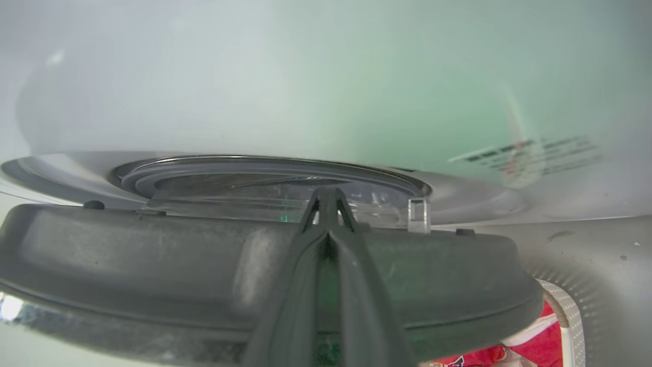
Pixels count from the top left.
> How far does the point at x=561, y=318 lie from the point of view of this shot?
[A] 14.3 inches
[B] 2.3 inches
[C] 4.2 inches
[D] 7.7 inches
A
